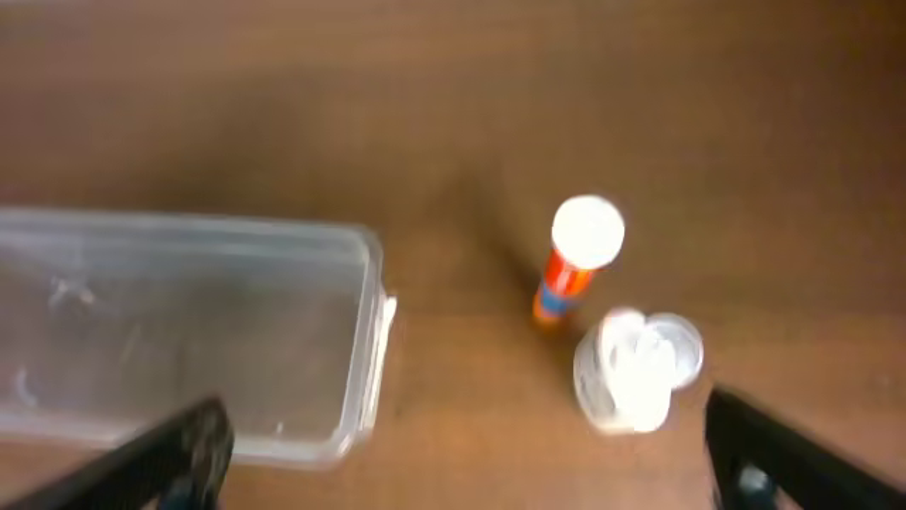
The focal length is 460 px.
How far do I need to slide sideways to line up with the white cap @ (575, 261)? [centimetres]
6.0cm to the right
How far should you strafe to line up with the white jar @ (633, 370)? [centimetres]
8.9cm to the right
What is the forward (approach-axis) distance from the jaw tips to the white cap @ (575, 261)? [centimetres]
12.8cm
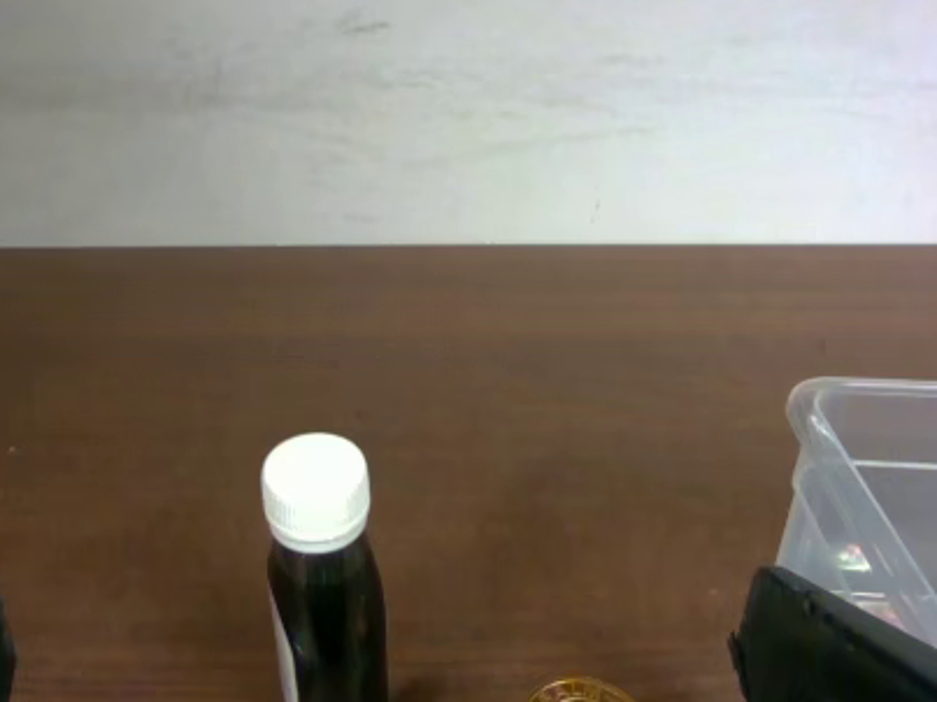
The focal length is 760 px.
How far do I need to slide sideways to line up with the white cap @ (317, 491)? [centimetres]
1.6cm to the left
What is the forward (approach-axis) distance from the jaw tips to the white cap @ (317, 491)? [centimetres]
9.5cm
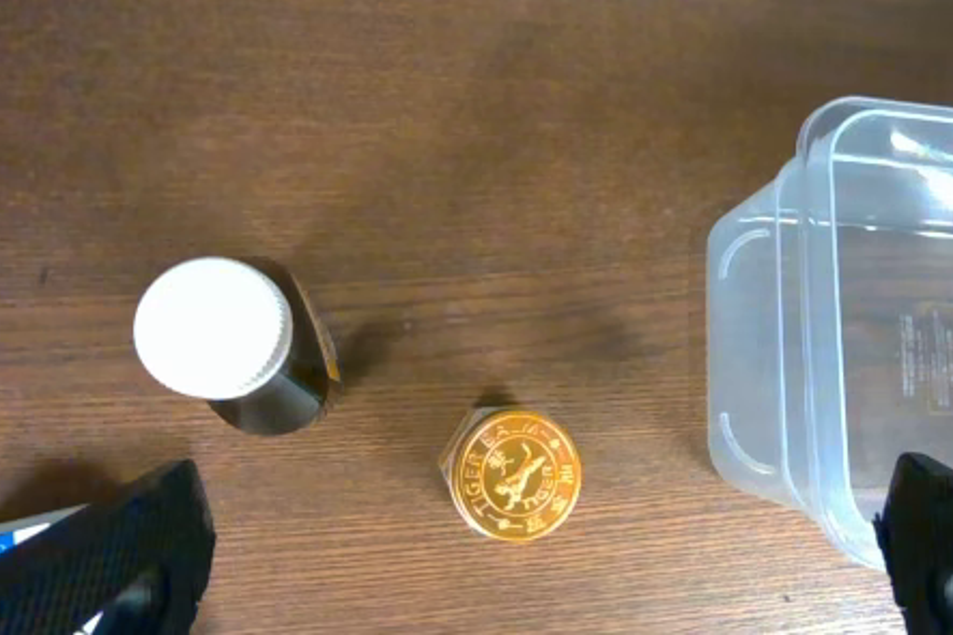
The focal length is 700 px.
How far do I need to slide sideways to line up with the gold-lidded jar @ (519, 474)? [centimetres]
0.9cm to the left
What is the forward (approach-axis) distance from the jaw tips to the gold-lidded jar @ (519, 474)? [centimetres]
8.8cm
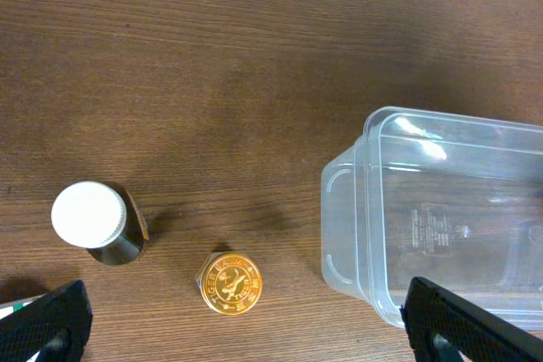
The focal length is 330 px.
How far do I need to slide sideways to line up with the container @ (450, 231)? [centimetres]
19.3cm to the right
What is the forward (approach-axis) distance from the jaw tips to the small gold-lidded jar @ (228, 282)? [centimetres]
8.9cm
